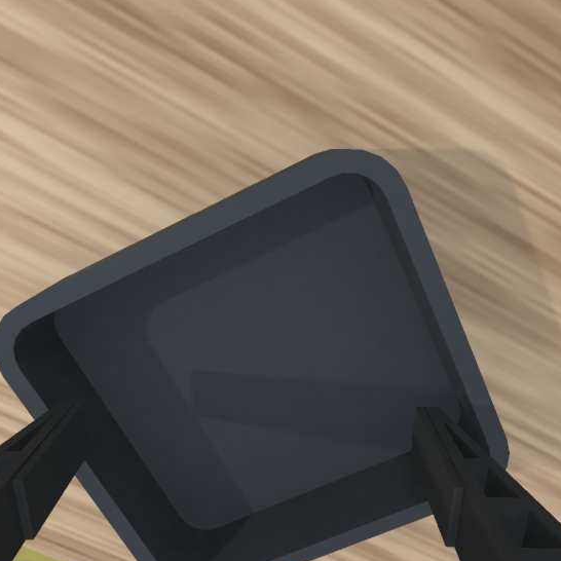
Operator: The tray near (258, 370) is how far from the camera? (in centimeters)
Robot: 15.5 cm.
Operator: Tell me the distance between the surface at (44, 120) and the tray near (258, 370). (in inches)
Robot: 4.0 in.
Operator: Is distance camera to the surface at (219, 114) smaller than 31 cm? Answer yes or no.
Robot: Yes.
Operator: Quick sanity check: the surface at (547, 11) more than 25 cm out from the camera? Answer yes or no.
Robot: No.
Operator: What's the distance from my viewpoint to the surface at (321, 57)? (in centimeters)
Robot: 13.1 cm.
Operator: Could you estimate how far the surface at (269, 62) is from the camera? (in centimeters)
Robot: 13.1 cm.
